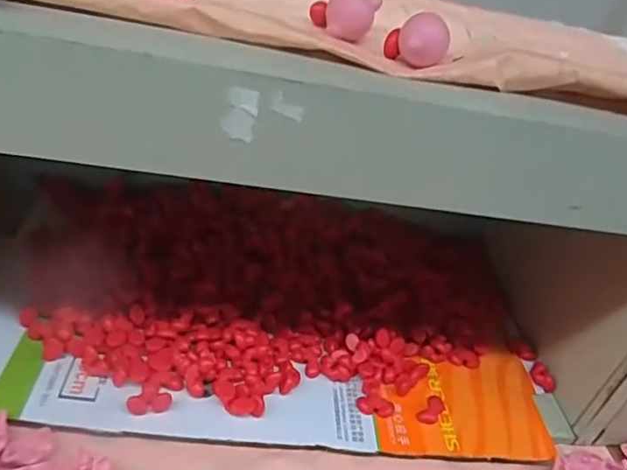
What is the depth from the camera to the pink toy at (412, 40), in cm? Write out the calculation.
Opposite edges: (384, 41), (450, 41)
Physical size across the view ≈ 3.7 cm
Apparent size = 450 - 384 = 66 px
Focal length ≈ 550 px
Distance = focal length × physical size / apparent size = 550 × 3.7 / 66 = 30.8 cm
